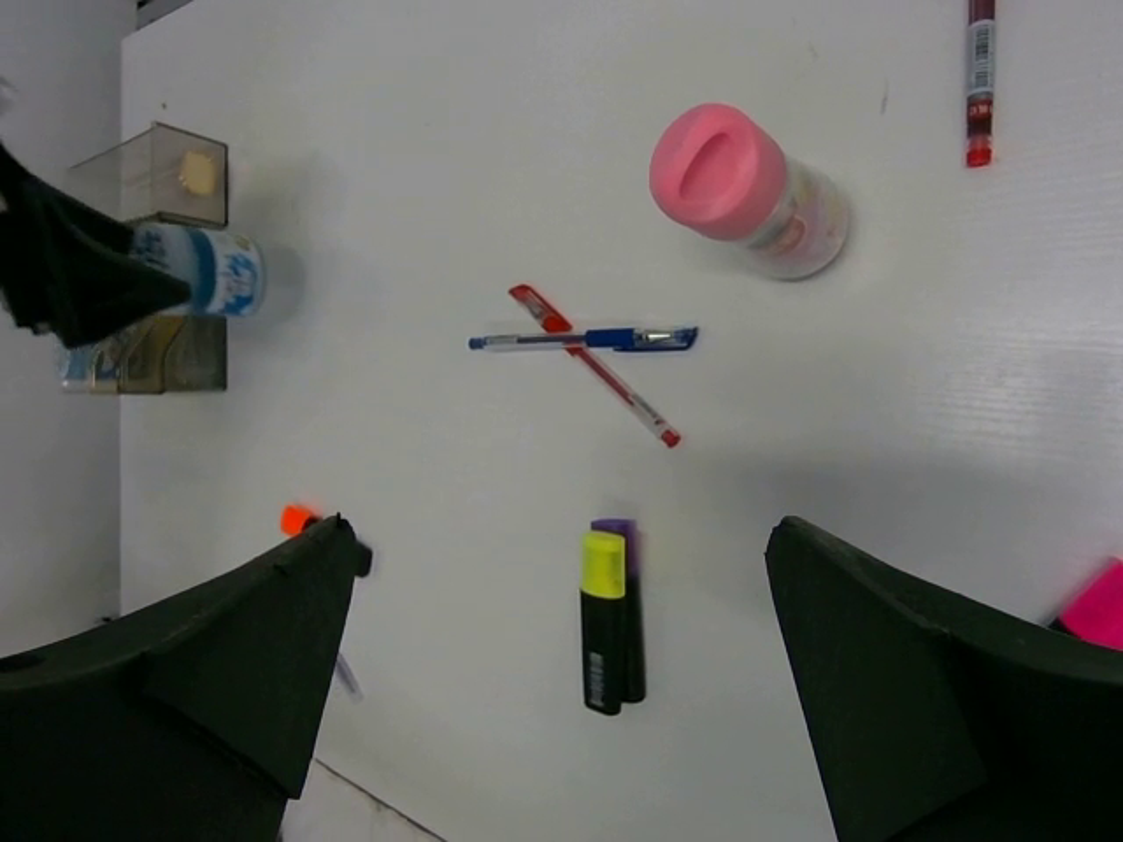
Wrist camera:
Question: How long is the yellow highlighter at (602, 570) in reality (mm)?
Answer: 104 mm

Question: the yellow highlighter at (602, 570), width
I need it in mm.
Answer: 25 mm

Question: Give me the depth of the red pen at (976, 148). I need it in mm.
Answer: 289 mm

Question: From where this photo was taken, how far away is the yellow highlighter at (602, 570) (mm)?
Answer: 376 mm

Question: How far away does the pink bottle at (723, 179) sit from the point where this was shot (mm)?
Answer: 232 mm

